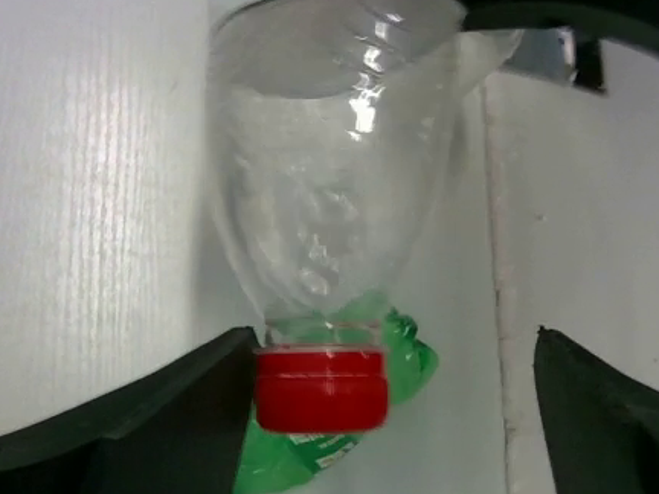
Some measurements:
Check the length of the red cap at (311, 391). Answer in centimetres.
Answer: Roughly 3.1 cm at its longest.
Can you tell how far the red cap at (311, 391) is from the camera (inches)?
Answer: Its depth is about 5.3 in.
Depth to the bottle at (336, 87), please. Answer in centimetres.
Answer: Close to 14.0 cm.
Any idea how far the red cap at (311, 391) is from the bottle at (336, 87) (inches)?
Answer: Roughly 2.8 in in a straight line.
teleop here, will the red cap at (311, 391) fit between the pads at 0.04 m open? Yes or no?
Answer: Yes.
